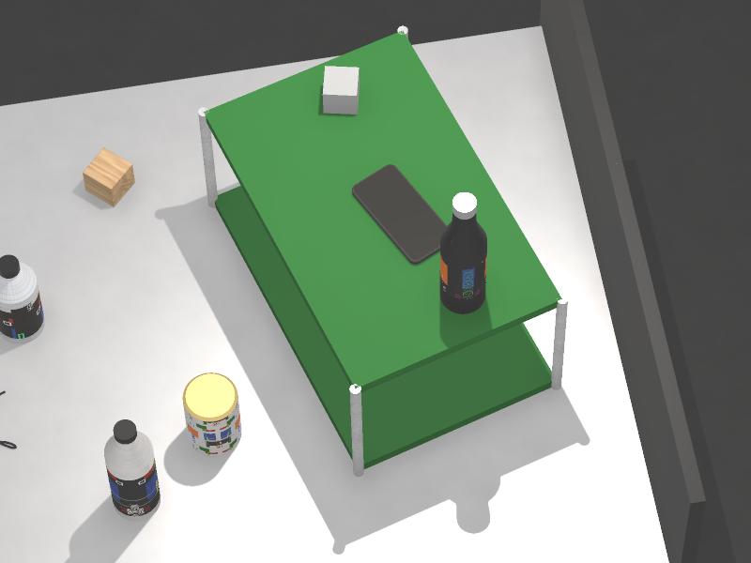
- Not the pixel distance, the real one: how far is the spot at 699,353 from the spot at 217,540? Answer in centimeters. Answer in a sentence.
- As the crow flies, the spot at 699,353 to the spot at 217,540 is 130 cm.
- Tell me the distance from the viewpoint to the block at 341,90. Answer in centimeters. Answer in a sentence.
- The distance from the camera to the block at 341,90 is 439 cm.
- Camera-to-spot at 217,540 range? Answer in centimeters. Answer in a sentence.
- The image puts the spot at 217,540 at a depth of 437 cm.
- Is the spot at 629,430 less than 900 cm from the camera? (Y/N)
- Y
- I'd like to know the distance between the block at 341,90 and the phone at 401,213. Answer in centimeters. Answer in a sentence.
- In the real scene, the block at 341,90 and the phone at 401,213 are separated by 19 cm, point to point.
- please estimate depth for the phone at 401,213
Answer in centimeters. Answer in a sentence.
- Judging by eye, the phone at 401,213 is 433 cm from the camera.
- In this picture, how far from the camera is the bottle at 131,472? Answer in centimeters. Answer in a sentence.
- From the viewpoint of this photo, the bottle at 131,472 is 426 cm away.
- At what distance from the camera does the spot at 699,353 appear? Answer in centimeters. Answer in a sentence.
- The distance from the camera to the spot at 699,353 is 540 cm.
